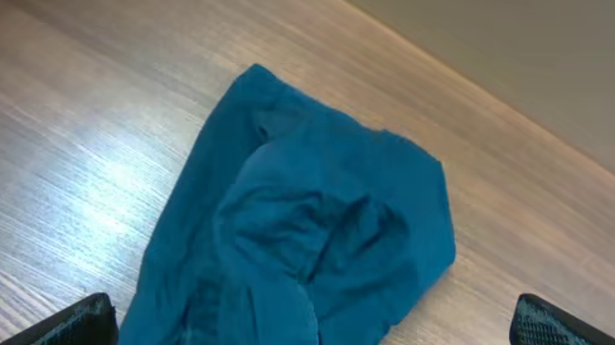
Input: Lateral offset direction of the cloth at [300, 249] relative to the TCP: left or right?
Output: left
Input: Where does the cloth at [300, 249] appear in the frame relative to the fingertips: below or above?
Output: above
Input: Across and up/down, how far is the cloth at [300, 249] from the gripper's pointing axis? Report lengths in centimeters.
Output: left 1.6 centimeters, down 17.9 centimeters
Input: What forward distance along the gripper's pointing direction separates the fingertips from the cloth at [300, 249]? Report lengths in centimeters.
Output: approx. 26.0 centimeters
